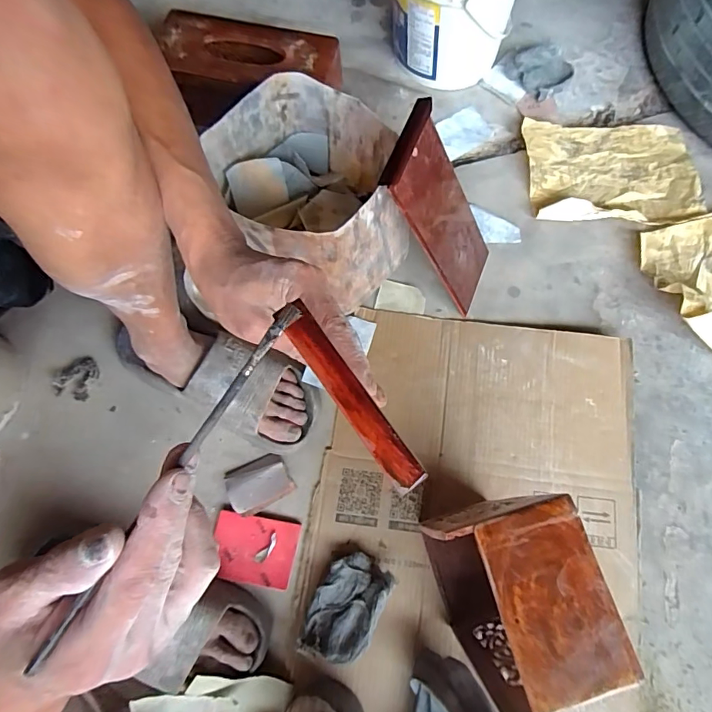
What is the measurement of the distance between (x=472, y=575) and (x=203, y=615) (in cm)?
29.4

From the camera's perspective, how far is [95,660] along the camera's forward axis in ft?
0.695

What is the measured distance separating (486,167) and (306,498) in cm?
57.1

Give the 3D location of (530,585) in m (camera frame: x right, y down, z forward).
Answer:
(0.118, 0.153, 0.297)

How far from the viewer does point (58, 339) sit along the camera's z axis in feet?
2.116

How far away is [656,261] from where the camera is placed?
25.74 inches

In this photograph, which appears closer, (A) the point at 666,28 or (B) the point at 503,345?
(B) the point at 503,345

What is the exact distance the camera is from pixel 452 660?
0.481 metres

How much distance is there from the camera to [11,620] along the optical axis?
8.88 inches

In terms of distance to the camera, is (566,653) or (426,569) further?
(426,569)

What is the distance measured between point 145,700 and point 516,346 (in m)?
0.581

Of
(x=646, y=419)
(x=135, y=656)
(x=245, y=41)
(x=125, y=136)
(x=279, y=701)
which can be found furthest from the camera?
(x=245, y=41)

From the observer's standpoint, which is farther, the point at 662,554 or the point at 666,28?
the point at 666,28

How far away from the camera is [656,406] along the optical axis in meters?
0.594

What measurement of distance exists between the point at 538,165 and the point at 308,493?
1.949 feet

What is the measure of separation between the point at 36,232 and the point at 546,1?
0.941 metres

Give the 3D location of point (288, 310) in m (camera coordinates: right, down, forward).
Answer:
(-0.034, -0.024, 0.248)

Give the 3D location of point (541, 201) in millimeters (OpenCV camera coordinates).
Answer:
(287, -236, 687)

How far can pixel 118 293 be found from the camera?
40.4cm

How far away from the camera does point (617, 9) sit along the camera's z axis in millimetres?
809

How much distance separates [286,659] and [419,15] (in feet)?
2.832

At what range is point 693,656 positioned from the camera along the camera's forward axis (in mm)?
507

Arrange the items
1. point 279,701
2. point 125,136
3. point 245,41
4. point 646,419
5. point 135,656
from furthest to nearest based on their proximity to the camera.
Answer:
point 245,41, point 646,419, point 279,701, point 125,136, point 135,656
